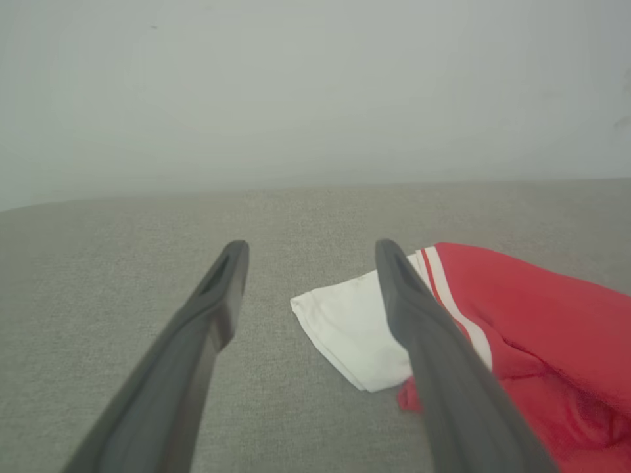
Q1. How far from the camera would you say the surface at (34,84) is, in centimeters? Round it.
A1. 46 centimeters

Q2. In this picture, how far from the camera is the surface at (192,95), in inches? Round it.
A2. 19 inches

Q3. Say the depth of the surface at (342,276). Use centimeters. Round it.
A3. 29 centimeters

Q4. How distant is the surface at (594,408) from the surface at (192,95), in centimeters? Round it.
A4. 57 centimeters

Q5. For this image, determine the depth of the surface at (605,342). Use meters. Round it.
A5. 0.18 meters

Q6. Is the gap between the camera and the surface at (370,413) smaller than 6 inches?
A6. no

